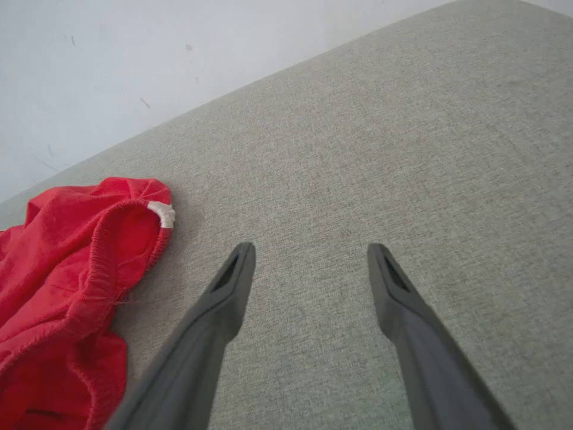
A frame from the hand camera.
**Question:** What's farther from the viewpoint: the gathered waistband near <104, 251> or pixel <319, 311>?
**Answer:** The gathered waistband near <104, 251>, it's more distant.

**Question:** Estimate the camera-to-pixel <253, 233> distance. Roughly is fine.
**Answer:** Roughly 20 cm from the viewpoint.

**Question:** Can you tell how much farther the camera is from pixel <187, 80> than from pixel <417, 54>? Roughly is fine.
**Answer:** 24 cm behind.

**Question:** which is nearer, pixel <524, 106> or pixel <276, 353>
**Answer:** Pixel <276, 353> is closer.

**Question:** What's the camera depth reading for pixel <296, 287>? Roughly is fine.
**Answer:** Close to 17 cm.

